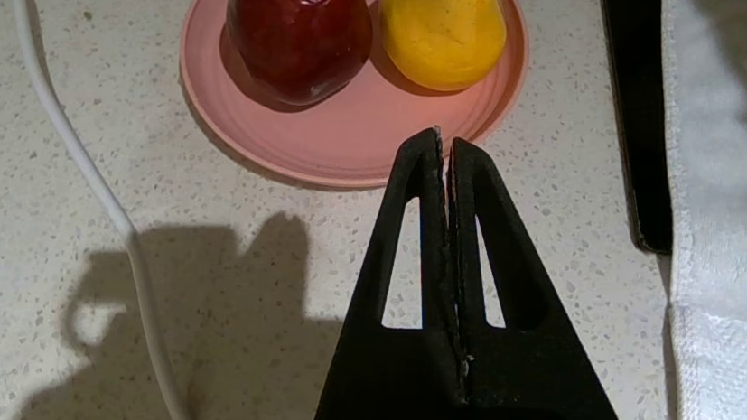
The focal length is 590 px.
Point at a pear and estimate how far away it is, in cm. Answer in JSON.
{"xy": [441, 15], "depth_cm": 29.1}
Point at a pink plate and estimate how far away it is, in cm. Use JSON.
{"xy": [329, 144], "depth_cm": 32.4}
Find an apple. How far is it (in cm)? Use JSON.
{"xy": [296, 6], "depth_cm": 27.1}
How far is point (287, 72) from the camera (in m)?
0.291
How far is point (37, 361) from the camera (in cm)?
26.7
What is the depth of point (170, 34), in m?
0.360
